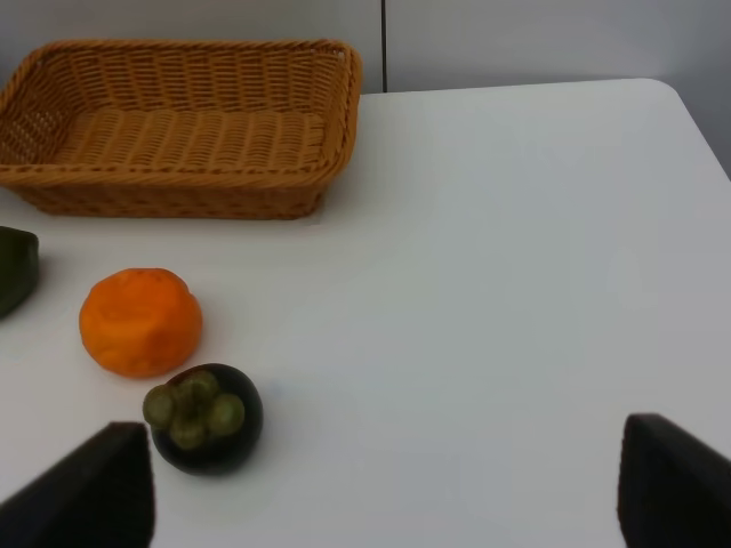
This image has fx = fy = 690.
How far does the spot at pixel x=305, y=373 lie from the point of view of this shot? About 17.8 inches.
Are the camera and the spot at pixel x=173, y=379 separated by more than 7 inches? Yes.
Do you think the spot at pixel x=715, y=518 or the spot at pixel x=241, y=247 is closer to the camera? The spot at pixel x=715, y=518 is nearer the lens.
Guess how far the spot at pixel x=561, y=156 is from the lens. About 23.3 inches.
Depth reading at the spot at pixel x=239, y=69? I'd say 25.0 inches.
